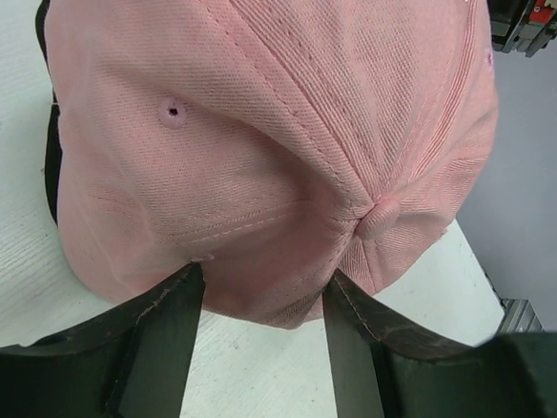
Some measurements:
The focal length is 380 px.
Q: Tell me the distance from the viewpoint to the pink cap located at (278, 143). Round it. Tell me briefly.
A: Roughly 10 centimetres from the viewpoint.
